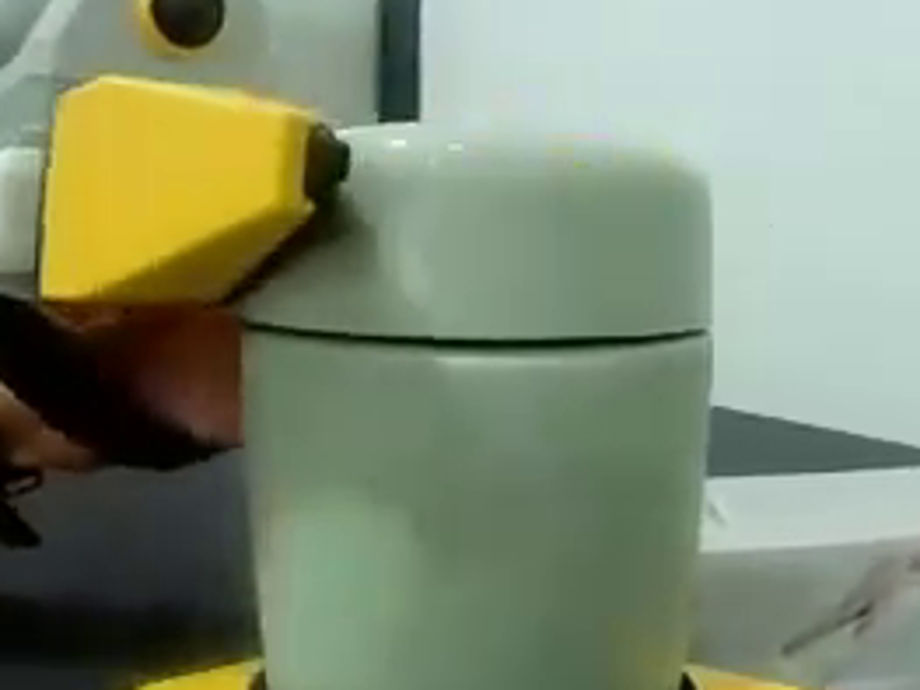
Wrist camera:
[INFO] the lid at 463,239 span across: 0.019 m.
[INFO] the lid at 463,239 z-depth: 0.067 m.
